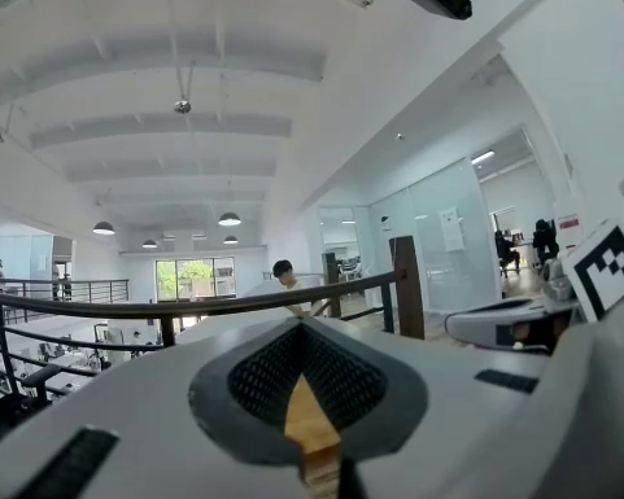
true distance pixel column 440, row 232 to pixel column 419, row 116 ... 2.48 m
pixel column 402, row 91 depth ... 1.14 m
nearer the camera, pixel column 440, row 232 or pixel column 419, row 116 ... pixel column 419, row 116
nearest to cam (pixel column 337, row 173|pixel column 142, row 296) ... pixel column 337, row 173
